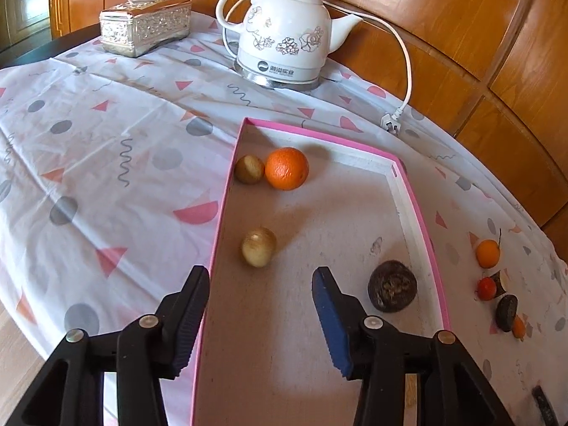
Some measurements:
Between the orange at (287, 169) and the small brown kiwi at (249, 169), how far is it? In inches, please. 1.3
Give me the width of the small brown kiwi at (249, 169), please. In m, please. 0.026
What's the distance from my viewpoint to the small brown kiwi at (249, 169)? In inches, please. 8.6
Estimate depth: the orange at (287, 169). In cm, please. 21.3
